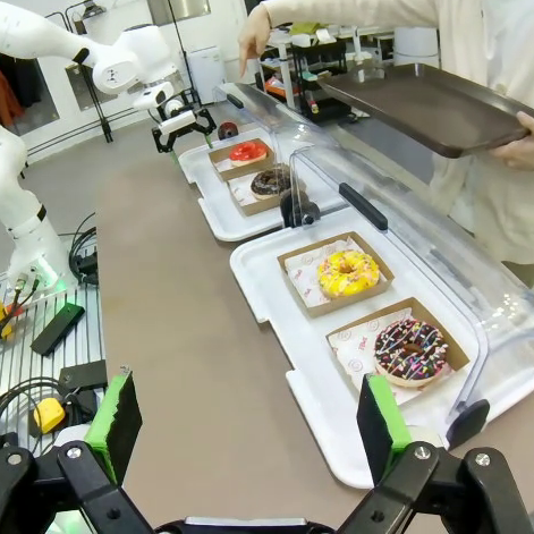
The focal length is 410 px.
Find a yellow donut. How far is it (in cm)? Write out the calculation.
Position in the image: (350, 272)
Edges: (319, 282), (375, 263)
Apparent span = sqrt((375 - 319)^2 + (282 - 263)^2) = 59 px
True span ≈ 9.1 cm
Distance from the camera = focal length * true span / apparent span = 410 * 9.1 / 59 = 63.2 cm
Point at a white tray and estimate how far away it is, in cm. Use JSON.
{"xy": [328, 404], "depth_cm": 47.1}
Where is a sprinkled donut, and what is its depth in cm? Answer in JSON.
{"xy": [412, 347], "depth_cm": 46.2}
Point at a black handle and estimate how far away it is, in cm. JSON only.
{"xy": [348, 193], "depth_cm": 45.7}
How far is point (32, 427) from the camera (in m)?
0.69
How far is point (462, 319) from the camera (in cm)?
50.3
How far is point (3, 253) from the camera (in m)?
2.71
